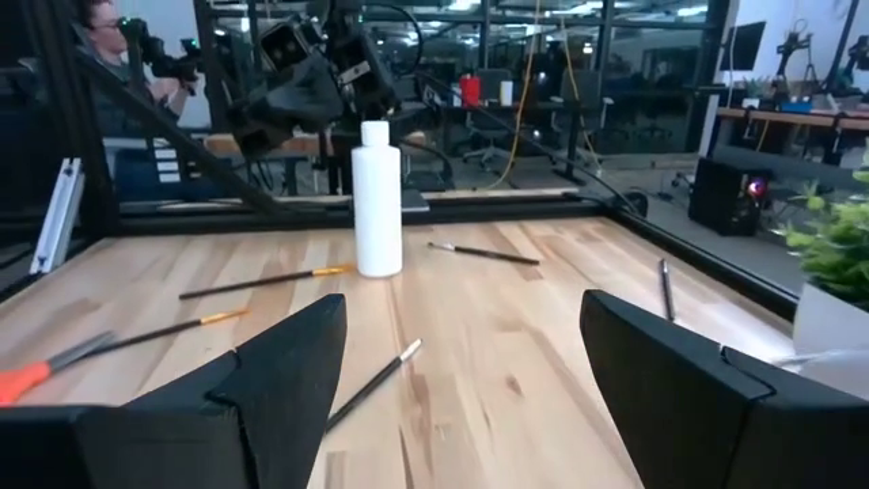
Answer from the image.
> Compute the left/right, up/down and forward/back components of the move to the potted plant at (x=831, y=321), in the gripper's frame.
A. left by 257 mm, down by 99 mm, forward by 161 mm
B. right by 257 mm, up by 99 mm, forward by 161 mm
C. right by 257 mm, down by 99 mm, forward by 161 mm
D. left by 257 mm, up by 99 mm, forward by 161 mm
C
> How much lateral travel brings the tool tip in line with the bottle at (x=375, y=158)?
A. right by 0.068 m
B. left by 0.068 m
B
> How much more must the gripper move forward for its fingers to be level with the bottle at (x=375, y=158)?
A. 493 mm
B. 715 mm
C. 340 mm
C
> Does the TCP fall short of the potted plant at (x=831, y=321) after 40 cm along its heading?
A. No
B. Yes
A
